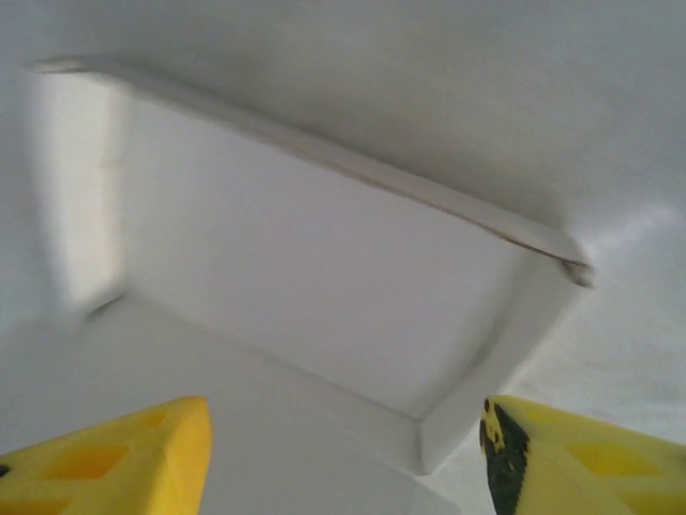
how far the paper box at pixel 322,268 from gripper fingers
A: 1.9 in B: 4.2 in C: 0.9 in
B
